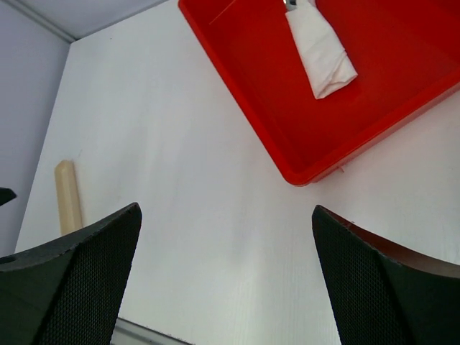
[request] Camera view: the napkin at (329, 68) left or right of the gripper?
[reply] right
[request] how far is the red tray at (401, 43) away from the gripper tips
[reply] 36.0 cm
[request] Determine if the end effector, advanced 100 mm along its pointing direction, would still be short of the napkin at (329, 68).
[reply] yep
